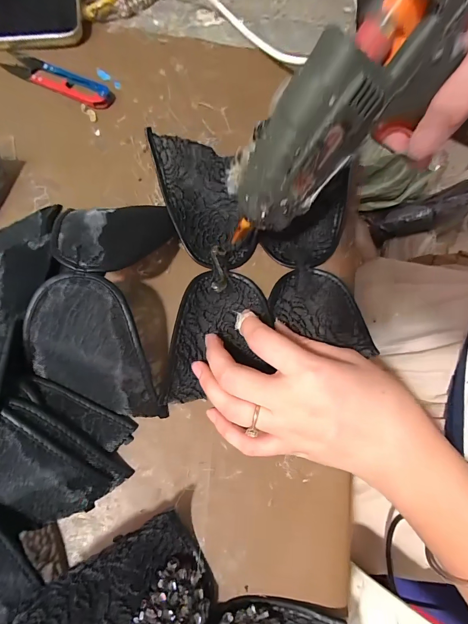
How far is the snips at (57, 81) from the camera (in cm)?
31.2
